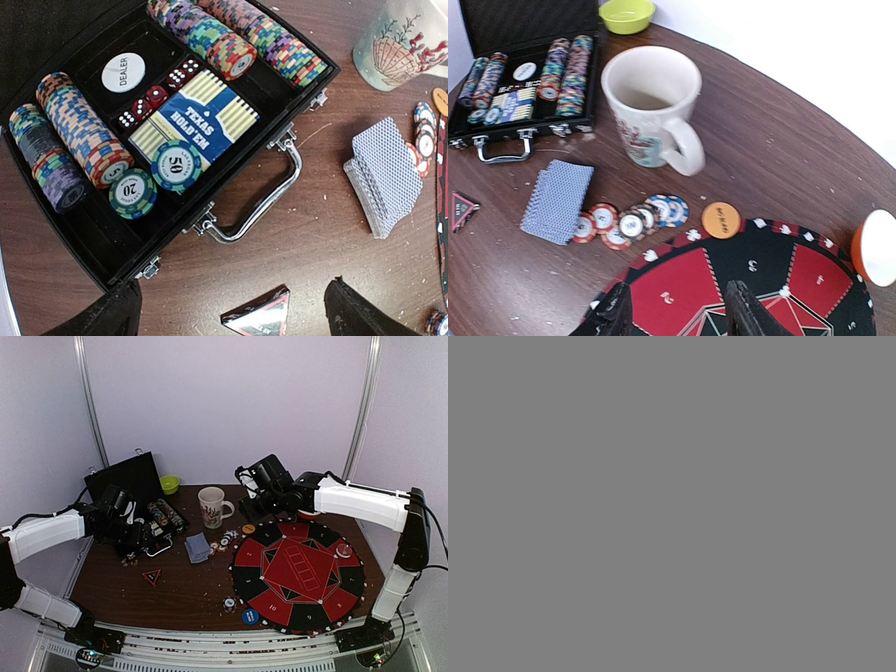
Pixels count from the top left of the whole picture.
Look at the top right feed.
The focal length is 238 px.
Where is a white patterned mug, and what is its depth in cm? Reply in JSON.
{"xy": [651, 112], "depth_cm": 19.8}
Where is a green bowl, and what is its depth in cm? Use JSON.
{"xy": [626, 14], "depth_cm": 44.0}
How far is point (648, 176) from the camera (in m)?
0.320
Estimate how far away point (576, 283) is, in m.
0.253
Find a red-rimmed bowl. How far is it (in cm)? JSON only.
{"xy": [875, 248], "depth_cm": 28.2}
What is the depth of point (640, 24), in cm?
40.6
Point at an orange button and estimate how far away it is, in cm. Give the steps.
Pixel: (721, 220)
Endpoints: (701, 220), (740, 220)
Size in the image = 740 - 701 = 39 px
Real size ≈ 5.1 cm
Depth = focal length × real size / size in the image = 238 × 5.1 / 39 = 31.1 cm
